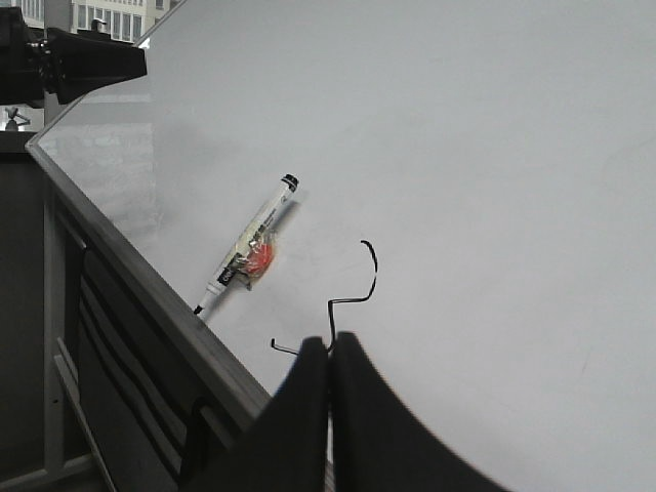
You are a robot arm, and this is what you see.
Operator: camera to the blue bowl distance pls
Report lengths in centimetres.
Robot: Not found
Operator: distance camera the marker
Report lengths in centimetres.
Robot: 41.3
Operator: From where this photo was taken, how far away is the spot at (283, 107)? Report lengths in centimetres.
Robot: 54.6
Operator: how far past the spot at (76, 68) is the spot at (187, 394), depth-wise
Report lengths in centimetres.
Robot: 7.4
